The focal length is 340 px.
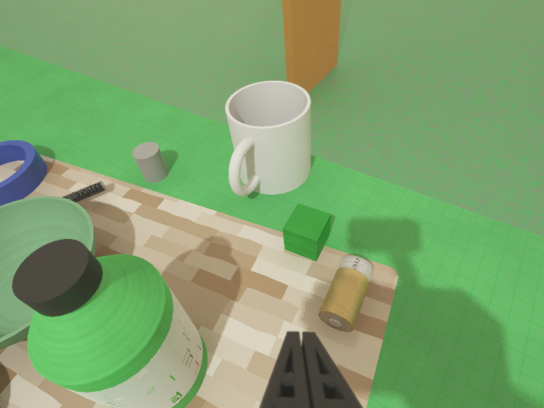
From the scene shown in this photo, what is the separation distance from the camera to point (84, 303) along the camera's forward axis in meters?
0.14

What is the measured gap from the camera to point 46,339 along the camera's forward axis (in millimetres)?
145

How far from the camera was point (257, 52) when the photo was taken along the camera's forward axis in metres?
2.07

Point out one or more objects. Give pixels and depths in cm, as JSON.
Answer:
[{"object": "bottle", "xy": [109, 328], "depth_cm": 14.8}, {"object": "mug", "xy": [270, 145], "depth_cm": 29.5}, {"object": "cube", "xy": [307, 231], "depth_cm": 27.1}, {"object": "battery", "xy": [346, 293], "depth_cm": 23.8}, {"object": "cylinder", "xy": [150, 161], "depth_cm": 34.8}, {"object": "bowl", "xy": [24, 238], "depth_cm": 30.9}]

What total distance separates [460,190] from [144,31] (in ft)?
7.72

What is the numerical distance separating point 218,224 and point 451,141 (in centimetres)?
135.4

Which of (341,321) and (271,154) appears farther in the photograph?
(271,154)

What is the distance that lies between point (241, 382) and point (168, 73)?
81.02 inches

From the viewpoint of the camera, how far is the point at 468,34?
6.541ft

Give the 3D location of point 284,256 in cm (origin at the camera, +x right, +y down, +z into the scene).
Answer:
(1.1, 4.5, 29.3)

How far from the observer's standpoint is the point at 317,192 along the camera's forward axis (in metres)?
0.34

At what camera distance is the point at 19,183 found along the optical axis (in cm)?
36.0

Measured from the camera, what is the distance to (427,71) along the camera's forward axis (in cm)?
175.8

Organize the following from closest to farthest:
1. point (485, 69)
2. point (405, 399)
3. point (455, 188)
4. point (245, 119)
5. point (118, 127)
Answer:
point (405, 399) → point (245, 119) → point (118, 127) → point (455, 188) → point (485, 69)

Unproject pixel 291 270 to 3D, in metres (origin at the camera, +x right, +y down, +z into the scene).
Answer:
(0.016, 0.056, 0.283)

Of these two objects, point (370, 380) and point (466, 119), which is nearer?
point (370, 380)

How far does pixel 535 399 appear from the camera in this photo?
209mm

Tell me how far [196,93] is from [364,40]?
107.6cm
